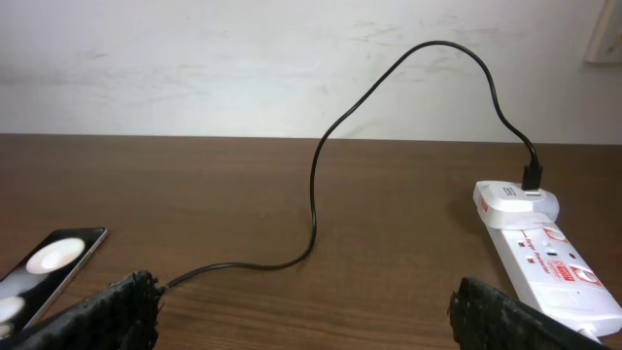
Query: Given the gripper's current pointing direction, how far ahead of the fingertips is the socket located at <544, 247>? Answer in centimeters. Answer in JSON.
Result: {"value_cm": 17.5}
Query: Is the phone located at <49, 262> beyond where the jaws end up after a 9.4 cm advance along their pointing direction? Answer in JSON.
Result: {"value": true}
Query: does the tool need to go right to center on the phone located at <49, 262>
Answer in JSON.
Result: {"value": false}
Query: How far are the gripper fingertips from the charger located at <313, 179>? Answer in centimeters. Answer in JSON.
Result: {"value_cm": 38.2}
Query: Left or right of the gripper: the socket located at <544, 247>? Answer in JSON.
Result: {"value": "right"}
